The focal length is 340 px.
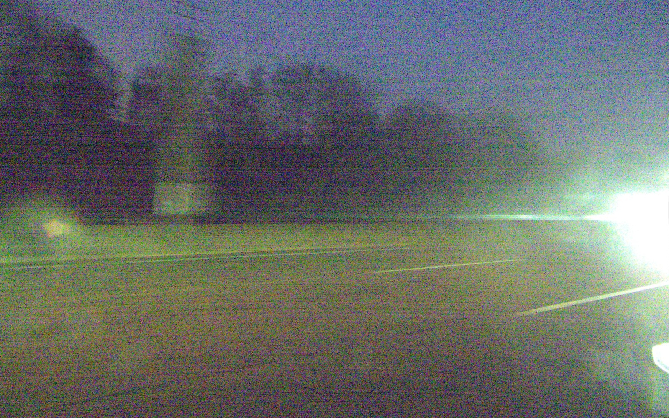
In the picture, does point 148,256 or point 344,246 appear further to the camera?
point 344,246

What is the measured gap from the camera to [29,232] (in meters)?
9.29

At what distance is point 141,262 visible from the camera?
29.2 feet

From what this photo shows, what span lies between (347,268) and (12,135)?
42.8 m

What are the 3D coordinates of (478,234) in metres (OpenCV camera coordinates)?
(7.54, 1.21, 18.25)

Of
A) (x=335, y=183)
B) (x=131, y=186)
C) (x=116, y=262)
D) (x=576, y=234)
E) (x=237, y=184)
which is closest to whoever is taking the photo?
(x=116, y=262)

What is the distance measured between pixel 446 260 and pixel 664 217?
7423 centimetres

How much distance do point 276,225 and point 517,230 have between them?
14.7 metres

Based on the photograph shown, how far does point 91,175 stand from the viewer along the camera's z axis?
113ft

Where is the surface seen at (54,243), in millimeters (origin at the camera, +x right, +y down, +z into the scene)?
(-7789, 845, 9442)

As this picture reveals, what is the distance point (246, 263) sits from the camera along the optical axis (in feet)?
29.9

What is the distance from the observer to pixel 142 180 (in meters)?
35.8

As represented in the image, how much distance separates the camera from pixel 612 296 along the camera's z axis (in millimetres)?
6289

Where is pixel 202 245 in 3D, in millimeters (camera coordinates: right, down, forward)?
(-4440, 1065, 11296)

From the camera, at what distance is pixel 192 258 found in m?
10.8

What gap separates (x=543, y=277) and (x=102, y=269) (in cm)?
1032

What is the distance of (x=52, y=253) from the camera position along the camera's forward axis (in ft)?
30.6

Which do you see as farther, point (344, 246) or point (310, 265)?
point (344, 246)

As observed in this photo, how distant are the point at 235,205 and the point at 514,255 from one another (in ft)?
104

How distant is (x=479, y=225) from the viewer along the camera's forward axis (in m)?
18.4

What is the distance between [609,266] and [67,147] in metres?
46.0

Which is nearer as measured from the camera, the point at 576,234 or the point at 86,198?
the point at 576,234

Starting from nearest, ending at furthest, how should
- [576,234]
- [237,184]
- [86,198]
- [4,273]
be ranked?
[4,273]
[576,234]
[86,198]
[237,184]
